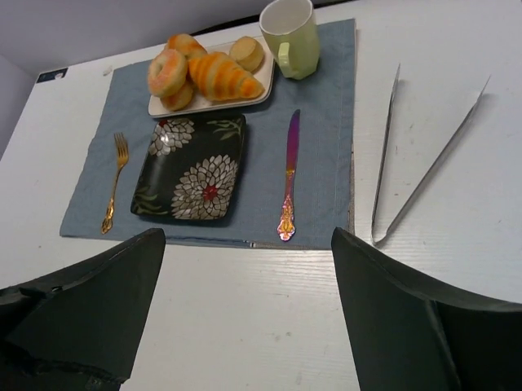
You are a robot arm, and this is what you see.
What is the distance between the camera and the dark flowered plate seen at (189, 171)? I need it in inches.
21.8 inches
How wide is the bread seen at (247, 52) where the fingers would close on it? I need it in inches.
2.4 inches
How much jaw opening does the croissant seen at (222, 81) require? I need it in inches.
3.0 inches
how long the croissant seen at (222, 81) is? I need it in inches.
4.3 inches
